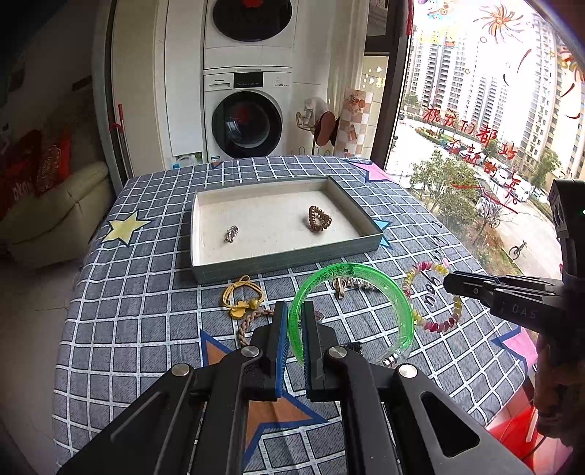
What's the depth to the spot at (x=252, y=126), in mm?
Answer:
Depth: 1282 millimetres.
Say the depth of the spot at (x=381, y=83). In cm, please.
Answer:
114 centimetres.
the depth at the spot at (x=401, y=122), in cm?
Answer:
About 111 centimetres from the camera.
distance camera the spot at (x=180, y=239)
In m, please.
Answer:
It's 0.35 metres away.
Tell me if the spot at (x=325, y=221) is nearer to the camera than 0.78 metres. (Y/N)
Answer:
Y
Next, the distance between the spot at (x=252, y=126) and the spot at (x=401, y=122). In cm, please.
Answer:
Roughly 94 centimetres in a straight line.
